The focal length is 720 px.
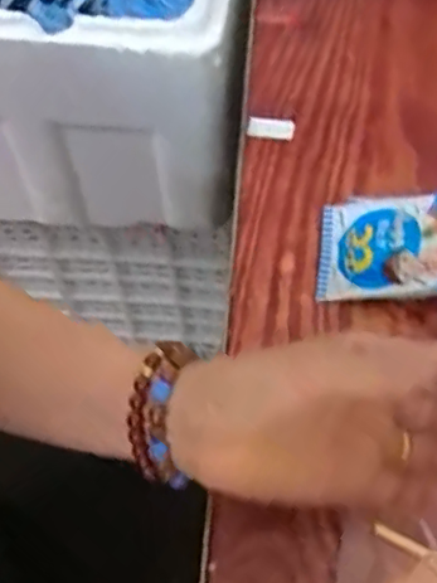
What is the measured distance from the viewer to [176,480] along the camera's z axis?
34.9cm

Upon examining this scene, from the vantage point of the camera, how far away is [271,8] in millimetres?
581

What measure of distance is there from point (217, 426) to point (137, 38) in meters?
0.322

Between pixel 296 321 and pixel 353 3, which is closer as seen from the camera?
pixel 296 321

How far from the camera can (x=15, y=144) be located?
2.104 ft

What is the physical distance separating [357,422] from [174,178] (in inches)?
14.50

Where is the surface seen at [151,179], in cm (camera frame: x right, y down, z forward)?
(-5.8, -10.0, 64.8)

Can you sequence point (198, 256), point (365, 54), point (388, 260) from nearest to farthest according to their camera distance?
point (388, 260), point (365, 54), point (198, 256)

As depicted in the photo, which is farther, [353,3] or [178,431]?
[353,3]

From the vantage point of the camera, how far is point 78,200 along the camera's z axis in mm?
693

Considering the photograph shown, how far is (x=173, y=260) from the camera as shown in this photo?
844mm

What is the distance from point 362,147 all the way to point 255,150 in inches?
3.01

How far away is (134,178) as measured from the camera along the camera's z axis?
25.63 inches

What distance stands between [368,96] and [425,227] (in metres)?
0.149

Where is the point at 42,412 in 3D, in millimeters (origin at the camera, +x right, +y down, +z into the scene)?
(-83, 58, 358)

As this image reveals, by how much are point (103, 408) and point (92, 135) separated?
0.338m

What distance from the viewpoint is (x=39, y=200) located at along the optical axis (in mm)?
705

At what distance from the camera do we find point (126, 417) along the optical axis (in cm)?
33.2

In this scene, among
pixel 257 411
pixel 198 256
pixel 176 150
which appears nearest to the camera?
pixel 257 411

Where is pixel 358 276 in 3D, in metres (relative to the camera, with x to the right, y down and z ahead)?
(0.085, -0.009, 0.428)

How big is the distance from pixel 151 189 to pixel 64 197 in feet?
0.297

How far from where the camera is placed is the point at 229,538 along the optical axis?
36.9 cm

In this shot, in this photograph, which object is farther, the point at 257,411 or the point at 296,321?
the point at 296,321
